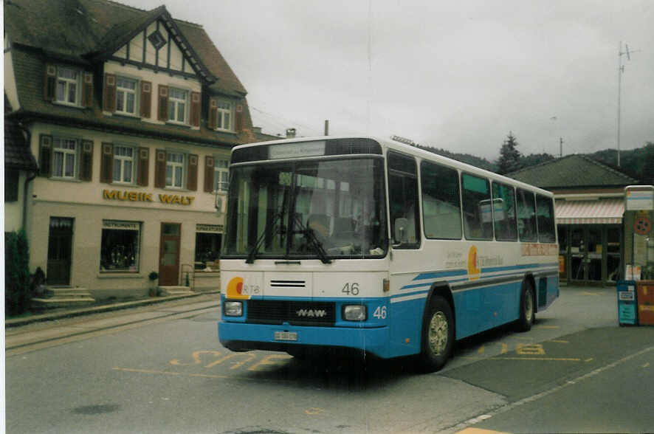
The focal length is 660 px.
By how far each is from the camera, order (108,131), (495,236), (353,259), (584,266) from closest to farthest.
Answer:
(353,259), (495,236), (108,131), (584,266)

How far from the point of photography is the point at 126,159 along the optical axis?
66.4ft

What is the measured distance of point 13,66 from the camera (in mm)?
11883

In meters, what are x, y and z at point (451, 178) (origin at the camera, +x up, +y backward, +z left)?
(0.56, -9.60, -1.80)

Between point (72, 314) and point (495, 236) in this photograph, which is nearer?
point (495, 236)

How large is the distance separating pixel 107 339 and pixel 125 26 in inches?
249

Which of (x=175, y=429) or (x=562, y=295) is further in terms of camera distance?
(x=562, y=295)

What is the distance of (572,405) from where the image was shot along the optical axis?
21.9 ft

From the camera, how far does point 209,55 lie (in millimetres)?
11906

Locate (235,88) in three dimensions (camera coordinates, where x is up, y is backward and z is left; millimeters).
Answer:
(2262, -11672, 1614)

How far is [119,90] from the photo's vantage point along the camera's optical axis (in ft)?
52.4

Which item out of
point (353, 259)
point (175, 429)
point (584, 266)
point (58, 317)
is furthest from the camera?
point (584, 266)

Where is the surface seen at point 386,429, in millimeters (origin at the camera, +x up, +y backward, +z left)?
(-1927, -6035, -540)

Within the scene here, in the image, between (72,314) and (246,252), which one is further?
(72,314)

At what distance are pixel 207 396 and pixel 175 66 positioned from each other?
38.4 feet

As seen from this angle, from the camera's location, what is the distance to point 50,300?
13312mm

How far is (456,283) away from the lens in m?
9.39

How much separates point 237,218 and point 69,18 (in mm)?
8156

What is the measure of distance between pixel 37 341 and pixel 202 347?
132 inches

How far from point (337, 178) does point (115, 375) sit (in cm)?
404

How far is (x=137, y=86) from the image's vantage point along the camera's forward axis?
16391 millimetres

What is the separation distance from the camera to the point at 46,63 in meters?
13.4

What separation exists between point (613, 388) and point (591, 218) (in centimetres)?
2147
